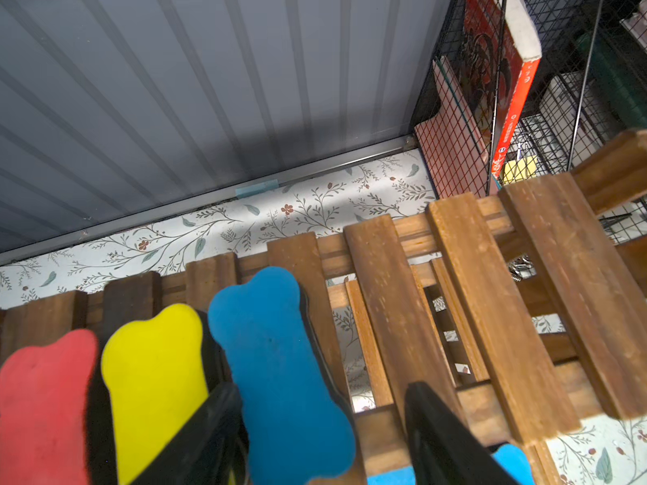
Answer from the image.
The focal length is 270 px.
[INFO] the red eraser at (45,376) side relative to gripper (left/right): left
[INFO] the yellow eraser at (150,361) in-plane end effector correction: left by 6.3 cm, up by 0.5 cm
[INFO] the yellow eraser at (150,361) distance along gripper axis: 0.9 cm
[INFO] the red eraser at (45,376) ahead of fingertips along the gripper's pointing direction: 0.7 cm
